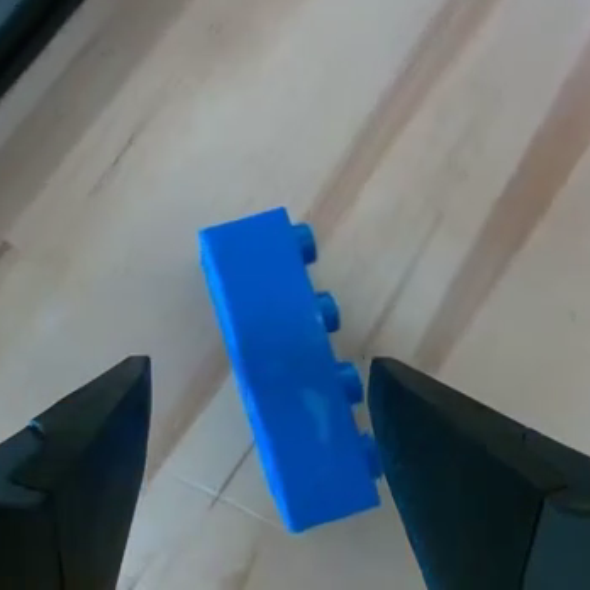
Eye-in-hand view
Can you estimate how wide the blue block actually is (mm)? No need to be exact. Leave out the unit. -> 21
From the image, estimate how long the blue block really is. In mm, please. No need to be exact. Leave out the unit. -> 63
